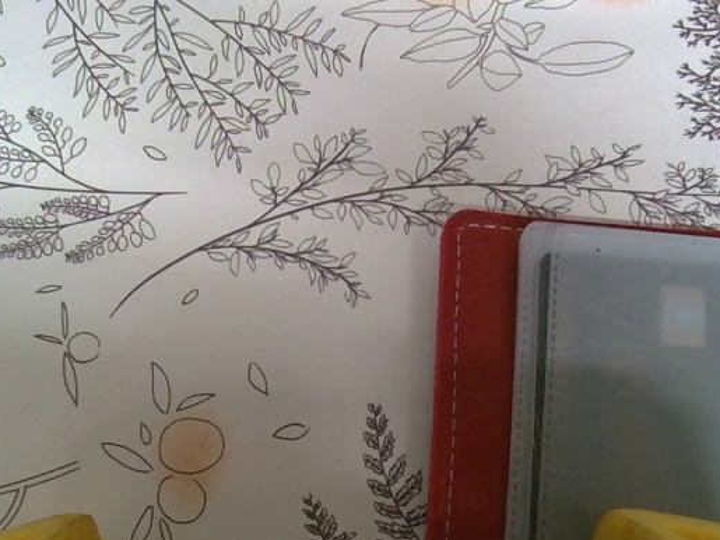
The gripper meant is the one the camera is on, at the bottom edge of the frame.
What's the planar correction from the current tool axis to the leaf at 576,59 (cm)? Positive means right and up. [4.6, 7.5]
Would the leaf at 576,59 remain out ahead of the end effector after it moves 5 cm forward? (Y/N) Y
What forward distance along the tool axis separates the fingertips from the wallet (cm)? 1.6
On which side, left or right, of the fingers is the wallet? right
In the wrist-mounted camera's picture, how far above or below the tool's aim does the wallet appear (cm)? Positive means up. 2.5
